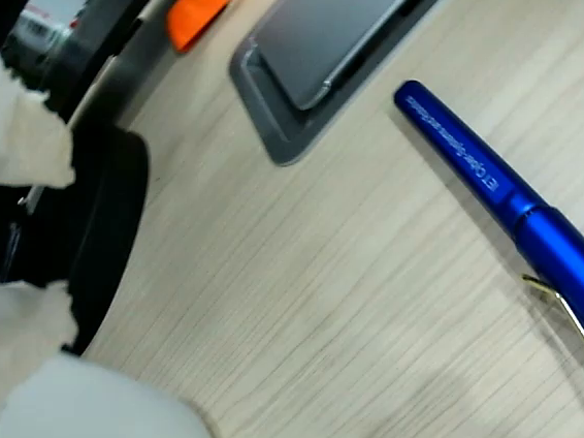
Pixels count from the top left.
**Distance from the pen near <507, 200> to the surface at <302, 239>? (Unit: metres) Answer in JSON.**
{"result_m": 0.084}

**Who's farther from the camera here, the dark grey flat tray near <312, 69> or the pen near <507, 200>? Answer in JSON.**
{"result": "dark grey flat tray"}

**Please report the distance between the lens and the surface at <462, 231>. (Unit: metres) Answer in JSON.**
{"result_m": 0.160}

**Does the camera see the surface at <302, 239> from a shorter distance than the surface at <192, 307>? Answer in JSON.**
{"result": true}

